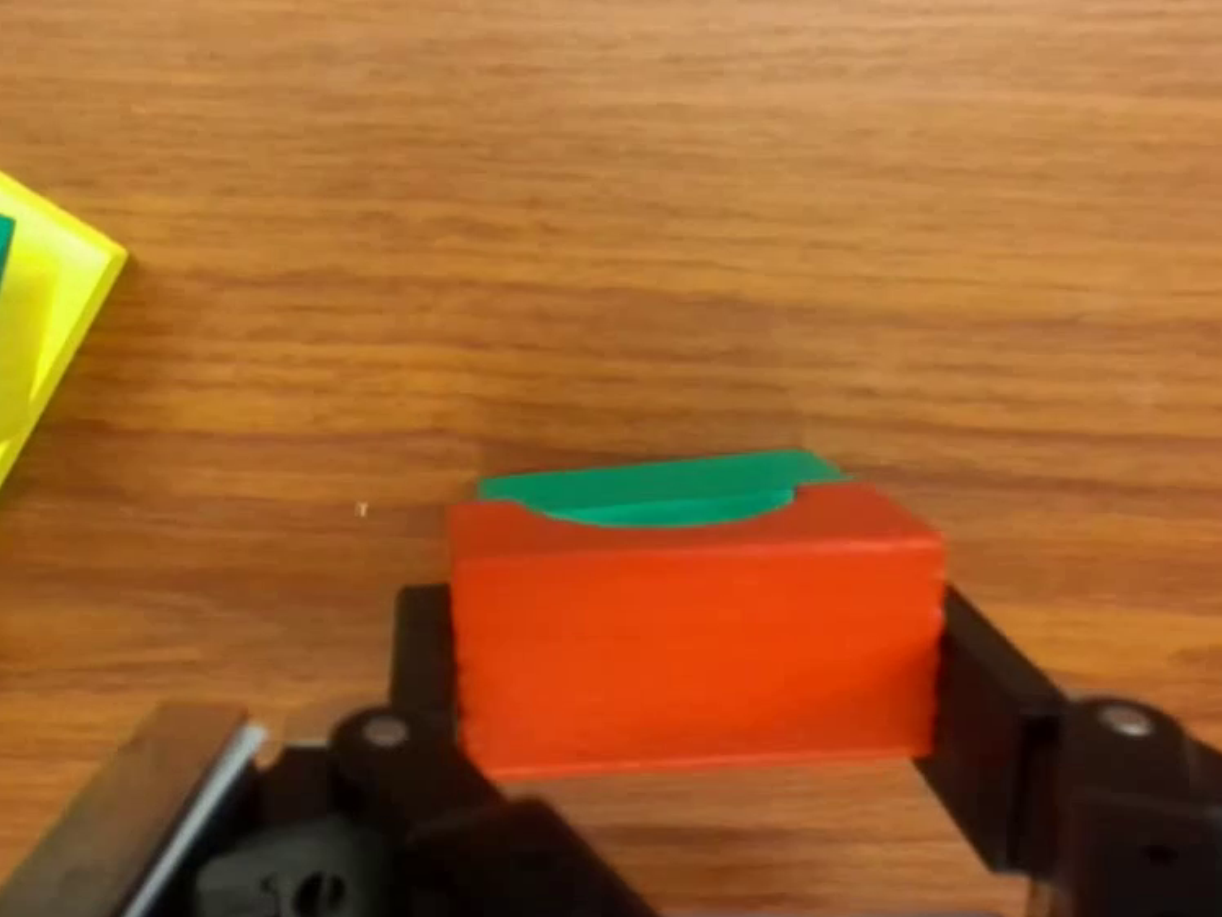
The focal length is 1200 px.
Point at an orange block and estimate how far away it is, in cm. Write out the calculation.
Location: (698, 646)
Opposite edges: (455, 641), (942, 615)
Apparent size = √((942 - 455)² + (641 - 615)²) = 488 px
Physical size ≈ 6.0 cm
Distance = focal length × physical size / apparent size = 1200 × 6.0 / 488 = 14.8 cm
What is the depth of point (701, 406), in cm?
21.3
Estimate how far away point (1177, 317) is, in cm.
21.1
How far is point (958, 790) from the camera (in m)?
0.145
